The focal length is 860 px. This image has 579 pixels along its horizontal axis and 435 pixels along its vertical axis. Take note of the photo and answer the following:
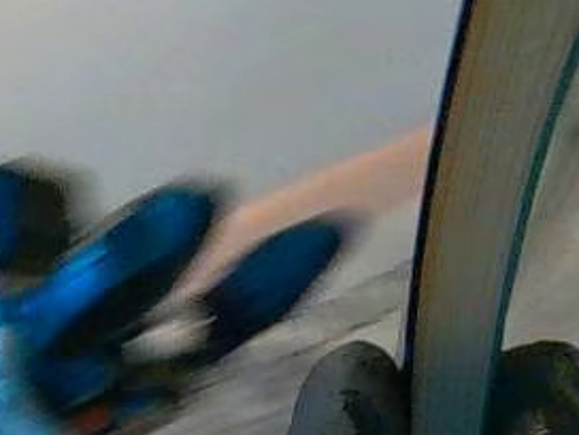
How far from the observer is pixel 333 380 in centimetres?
7.8

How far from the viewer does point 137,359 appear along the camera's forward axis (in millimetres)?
283

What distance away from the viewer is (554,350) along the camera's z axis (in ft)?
0.258

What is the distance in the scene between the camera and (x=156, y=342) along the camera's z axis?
0.280 meters

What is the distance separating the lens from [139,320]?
10.76 inches

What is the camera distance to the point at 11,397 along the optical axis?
30.2cm
